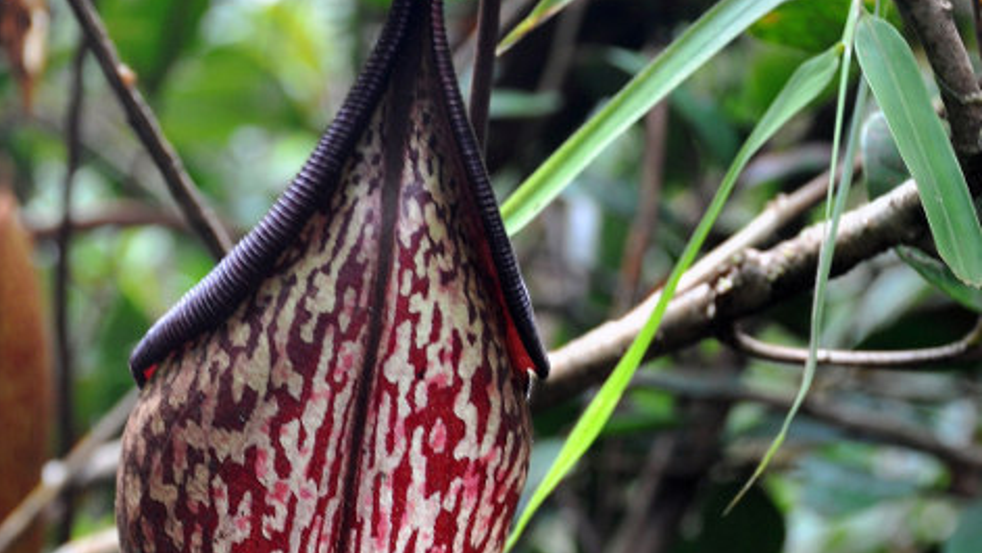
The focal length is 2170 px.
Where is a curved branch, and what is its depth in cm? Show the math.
Position in the image: (739, 291)
Opposite edges: (534, 395), (918, 207)
Size in pixels = √((918 - 534)² + (395 - 207)²) = 428 px
Physical size ≈ 6.9 cm
Distance = focal length · physical size / size in pixels = 2170 · 6.9 / 428 = 35.0 cm
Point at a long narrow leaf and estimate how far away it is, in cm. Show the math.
Position in the image: (645, 337)
Opposite edges: (511, 545), (828, 49)
Size in pixels = √((828 - 511)² + (545 - 49)²) = 589 px
Physical size ≈ 8.7 cm
Distance = focal length · physical size / size in pixels = 2170 · 8.7 / 589 = 32.1 cm
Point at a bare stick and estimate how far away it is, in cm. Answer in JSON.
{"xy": [132, 101], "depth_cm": 35.8}
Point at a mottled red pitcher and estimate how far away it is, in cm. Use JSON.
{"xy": [338, 485], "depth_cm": 30.9}
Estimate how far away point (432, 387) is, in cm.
31.0
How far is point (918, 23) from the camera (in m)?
0.310
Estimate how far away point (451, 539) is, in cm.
31.5
